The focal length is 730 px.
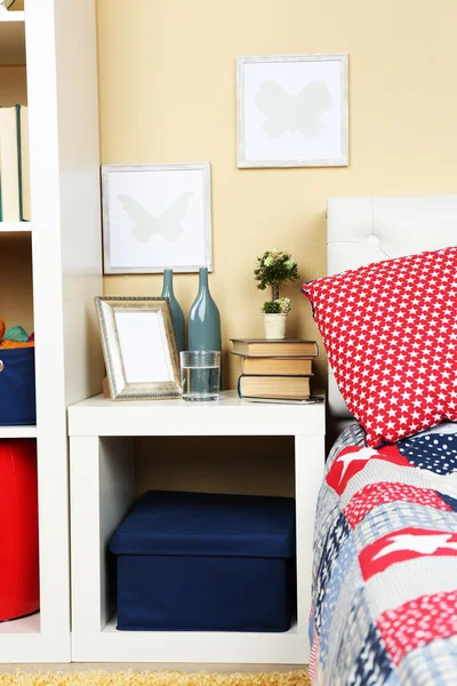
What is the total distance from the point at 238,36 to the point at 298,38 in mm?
172

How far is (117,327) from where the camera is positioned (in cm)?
183

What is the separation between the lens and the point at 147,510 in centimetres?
183

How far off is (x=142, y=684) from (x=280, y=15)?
1.76 m

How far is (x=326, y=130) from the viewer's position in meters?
2.05

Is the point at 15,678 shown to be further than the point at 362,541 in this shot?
Yes

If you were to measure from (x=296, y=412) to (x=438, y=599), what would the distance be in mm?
955

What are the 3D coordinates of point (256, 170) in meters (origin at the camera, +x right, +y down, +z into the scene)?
(0.08, -0.49, 2.08)

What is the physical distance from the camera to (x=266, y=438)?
210 cm

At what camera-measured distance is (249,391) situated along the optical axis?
5.78ft

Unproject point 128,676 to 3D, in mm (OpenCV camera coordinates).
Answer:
(-212, 707, 1546)

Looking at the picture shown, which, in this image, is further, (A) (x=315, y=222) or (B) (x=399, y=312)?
(A) (x=315, y=222)

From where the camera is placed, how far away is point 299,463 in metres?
1.63

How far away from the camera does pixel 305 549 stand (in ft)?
5.34

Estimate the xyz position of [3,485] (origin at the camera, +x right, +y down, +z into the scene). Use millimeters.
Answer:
(-518, 328, 1680)

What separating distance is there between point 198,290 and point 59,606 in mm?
911

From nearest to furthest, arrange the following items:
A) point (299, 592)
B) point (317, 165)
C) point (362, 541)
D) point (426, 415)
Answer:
1. point (362, 541)
2. point (426, 415)
3. point (299, 592)
4. point (317, 165)

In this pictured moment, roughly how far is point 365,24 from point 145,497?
145cm

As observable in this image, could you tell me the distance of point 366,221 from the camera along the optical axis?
6.31ft

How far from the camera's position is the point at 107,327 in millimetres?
1812

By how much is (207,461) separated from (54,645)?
26.5 inches

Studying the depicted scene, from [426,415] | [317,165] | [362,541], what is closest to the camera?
[362,541]

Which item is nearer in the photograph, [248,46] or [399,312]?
[399,312]
